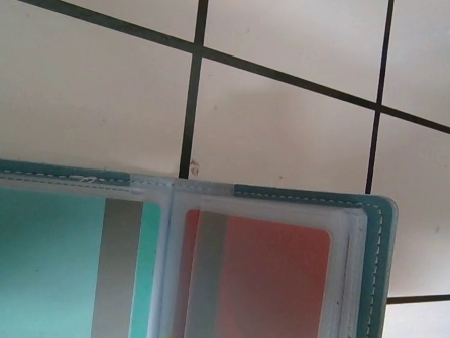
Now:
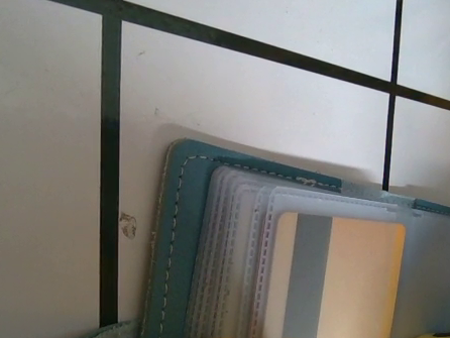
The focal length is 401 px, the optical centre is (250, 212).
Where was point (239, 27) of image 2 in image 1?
[268, 63]
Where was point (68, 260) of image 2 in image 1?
[161, 182]
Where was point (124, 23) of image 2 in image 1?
[203, 58]
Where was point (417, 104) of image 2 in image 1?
[401, 121]
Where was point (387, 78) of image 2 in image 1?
[375, 100]
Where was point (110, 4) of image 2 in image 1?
[197, 48]
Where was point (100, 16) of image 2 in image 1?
[191, 54]
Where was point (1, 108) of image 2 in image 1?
[139, 98]
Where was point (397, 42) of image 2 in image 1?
[383, 77]
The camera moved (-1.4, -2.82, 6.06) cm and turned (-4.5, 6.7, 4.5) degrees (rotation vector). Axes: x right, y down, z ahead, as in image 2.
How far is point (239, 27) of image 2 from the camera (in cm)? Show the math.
In image 1: (268, 63)
Lens distortion: small
With the camera's turn undone = (268, 63) rotated by (4.5, -6.7, -4.5) degrees = (207, 26)
Shift in x = 207 - 239 = -32 px
Pixels from centre = 207 - 250 = -43 px
Depth = (focal length * move right - pixels from centre * move ahead) / shift = (401 * (-1.4) - (-43) * 6.06) / (-32) = (-561.4 - (-260.58)) / (-32) = -300.82 / (-32) = 9.4 cm
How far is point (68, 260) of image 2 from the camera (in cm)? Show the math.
In image 1: (161, 182)
Lens distortion: small
With the camera's turn undone = (161, 182) rotated by (4.5, -6.7, -4.5) degrees = (106, 158)
Shift in y = 158 - 260 = -102 px
Pixels from centre = 158 - 212 = -54 px
Depth = (focal length * move down - pixels from centre * move ahead) / shift = (401 * (-2.82) - (-54) * 6.06) / (-102) = (-1130.82 - (-327.24)) / (-102) = -803.58 / (-102) = 7.9 cm
